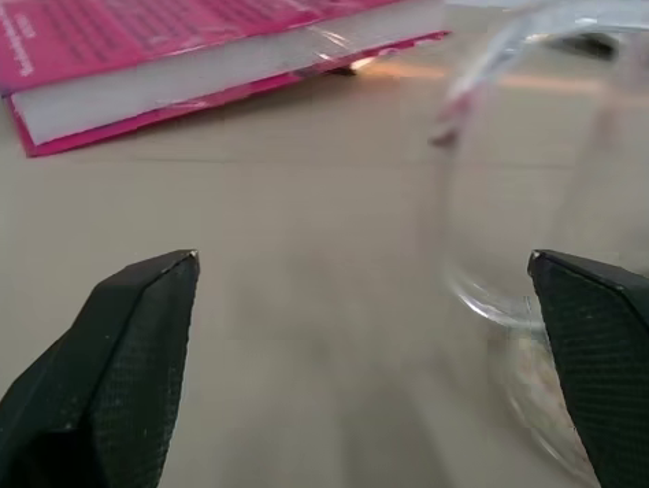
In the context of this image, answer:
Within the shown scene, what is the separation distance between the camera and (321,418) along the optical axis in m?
0.129

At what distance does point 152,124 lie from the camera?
0.843 feet

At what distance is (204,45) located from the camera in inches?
9.15

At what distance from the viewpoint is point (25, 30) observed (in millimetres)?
246

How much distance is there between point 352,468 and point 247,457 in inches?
0.90

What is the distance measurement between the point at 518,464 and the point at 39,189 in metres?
0.183

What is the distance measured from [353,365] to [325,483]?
35mm

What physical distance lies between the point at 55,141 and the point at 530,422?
0.205 metres

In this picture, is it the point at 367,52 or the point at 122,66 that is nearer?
the point at 122,66

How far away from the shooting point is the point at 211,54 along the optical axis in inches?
9.36

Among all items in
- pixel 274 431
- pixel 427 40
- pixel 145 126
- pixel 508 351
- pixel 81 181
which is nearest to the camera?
pixel 274 431

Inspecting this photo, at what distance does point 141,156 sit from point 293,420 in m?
0.146

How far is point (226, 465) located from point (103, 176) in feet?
0.463

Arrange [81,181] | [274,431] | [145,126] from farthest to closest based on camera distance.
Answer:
[145,126]
[81,181]
[274,431]

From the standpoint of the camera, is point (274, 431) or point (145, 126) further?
point (145, 126)

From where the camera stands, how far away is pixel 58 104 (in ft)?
0.703

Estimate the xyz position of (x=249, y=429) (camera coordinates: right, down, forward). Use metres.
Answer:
(-0.017, 0.041, 0.122)

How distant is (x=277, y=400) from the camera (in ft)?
0.430

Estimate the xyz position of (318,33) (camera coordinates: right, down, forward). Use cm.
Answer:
(-0.3, -10.2, 26.2)

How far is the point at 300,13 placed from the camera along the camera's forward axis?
262 mm

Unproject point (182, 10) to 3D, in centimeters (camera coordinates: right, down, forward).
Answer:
(-7.0, -11.5, 26.5)

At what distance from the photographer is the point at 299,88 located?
320 millimetres

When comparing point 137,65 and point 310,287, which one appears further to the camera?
point 137,65
